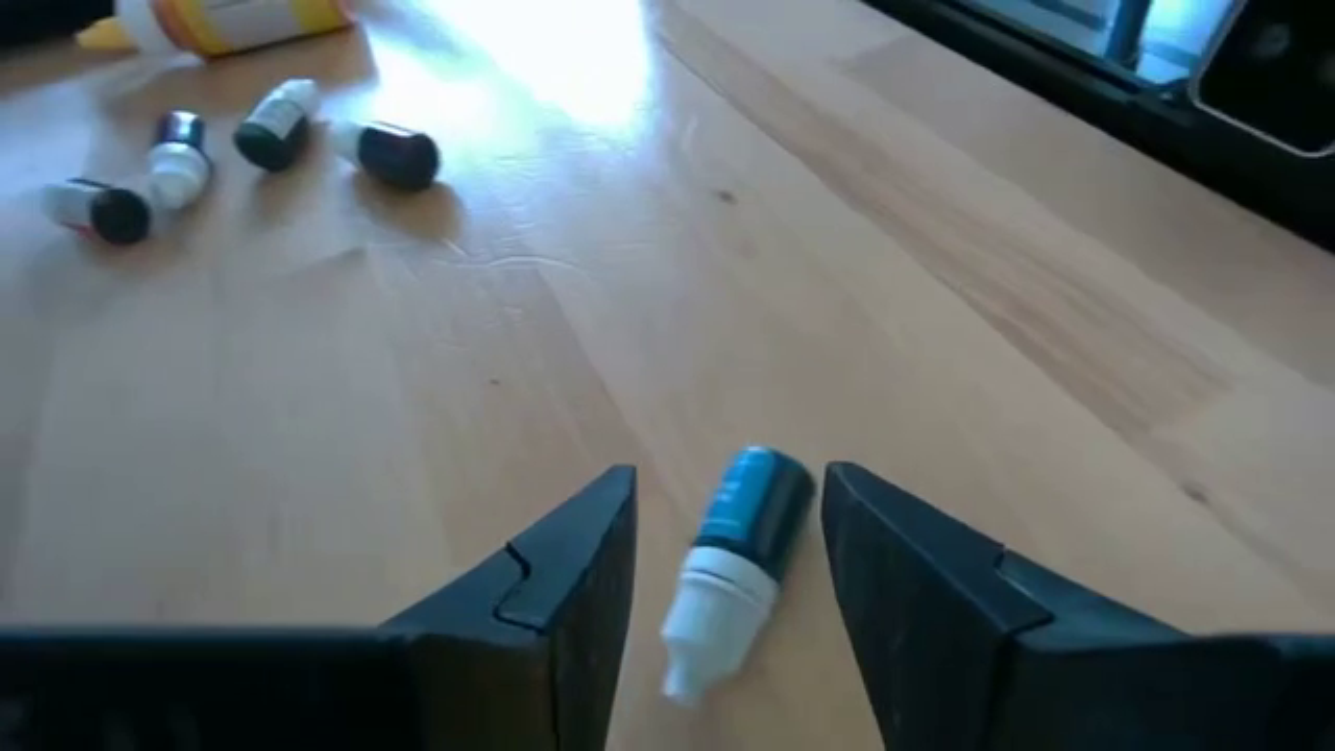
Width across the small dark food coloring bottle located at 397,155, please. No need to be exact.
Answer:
0.02 m
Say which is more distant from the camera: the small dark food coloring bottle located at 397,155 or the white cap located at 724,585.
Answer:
The small dark food coloring bottle
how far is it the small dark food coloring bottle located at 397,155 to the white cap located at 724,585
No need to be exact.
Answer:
0.19 m
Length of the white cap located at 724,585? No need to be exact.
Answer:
0.03 m
